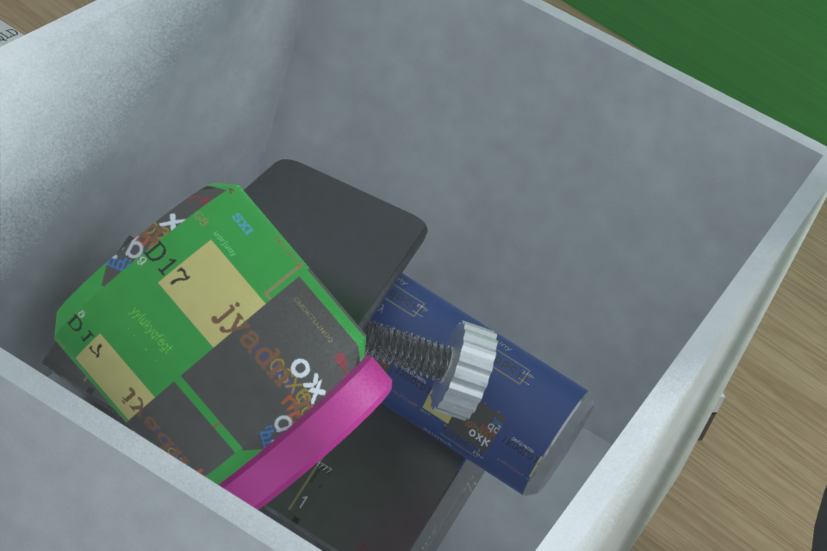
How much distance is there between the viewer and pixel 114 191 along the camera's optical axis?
78.1cm

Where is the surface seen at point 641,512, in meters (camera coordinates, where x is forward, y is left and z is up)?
(0.754, -0.106, -0.110)

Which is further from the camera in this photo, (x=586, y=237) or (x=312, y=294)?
(x=586, y=237)

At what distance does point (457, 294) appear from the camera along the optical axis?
907mm

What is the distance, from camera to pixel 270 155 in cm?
92.7

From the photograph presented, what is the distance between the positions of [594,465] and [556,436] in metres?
0.219

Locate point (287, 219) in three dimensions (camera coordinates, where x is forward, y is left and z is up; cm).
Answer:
(68.6, 5.3, 2.4)

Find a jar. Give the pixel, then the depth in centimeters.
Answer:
(223, 346), 52.6 centimeters

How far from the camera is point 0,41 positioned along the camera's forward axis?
1025mm

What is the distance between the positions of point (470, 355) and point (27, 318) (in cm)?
24.1

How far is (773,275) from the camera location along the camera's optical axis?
0.724 m

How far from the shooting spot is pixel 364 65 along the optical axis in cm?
86.8

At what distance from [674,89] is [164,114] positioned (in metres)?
0.249

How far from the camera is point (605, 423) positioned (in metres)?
0.897

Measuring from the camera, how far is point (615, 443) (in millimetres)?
561

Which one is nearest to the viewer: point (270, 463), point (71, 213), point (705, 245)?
point (270, 463)

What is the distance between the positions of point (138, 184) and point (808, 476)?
41.8cm

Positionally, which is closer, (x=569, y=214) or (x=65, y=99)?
(x=65, y=99)
